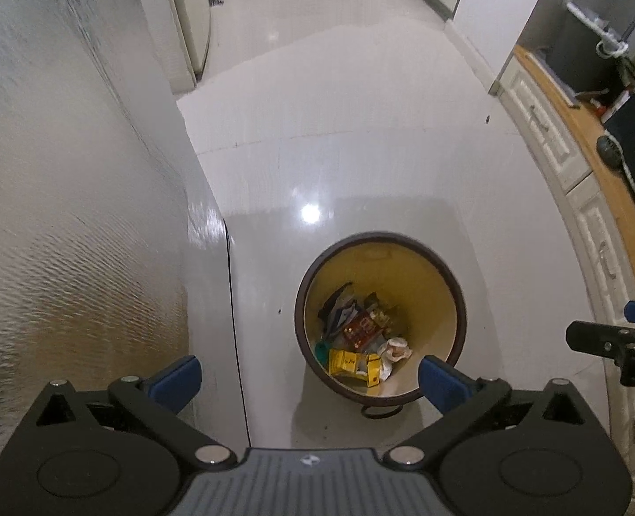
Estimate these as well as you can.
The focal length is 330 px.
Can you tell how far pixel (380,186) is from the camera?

82cm

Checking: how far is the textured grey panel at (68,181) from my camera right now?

14cm

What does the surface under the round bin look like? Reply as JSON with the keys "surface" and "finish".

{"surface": "pale floor", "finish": "shiny"}

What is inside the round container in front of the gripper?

Some wrappers and crumpled white paper or tissue are in the bottom of the round container.

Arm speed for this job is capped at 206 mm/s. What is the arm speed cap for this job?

206 mm/s

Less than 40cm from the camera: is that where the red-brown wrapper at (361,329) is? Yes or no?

no

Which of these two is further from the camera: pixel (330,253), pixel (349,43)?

pixel (349,43)

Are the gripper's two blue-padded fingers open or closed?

Open, spread wide apart

